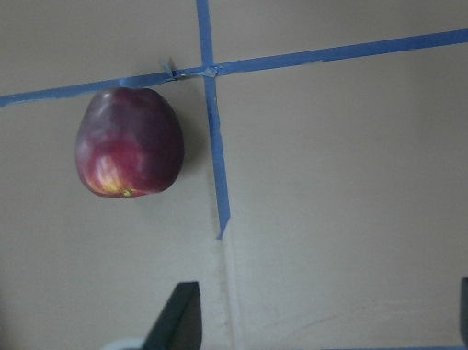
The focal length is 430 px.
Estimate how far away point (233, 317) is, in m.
0.35
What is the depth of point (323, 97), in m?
0.34
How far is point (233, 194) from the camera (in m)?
0.35
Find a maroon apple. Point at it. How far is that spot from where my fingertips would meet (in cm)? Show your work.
Where the fingertips would meet: at (327, 289), depth ≈ 16.0 cm
Maroon apple: at (130, 141), depth ≈ 30.1 cm
Ahead = object depth - fingertip depth = 30.1 - 16.0 = 14.1 cm
Right of the fingertips ≈ -12.8 cm
Down from the fingertips ≈ -5.4 cm
Distance = √(ahead² + right² + down²) = √(14.1² + (-12.8)² + (-5.4)²) = 19.8 cm
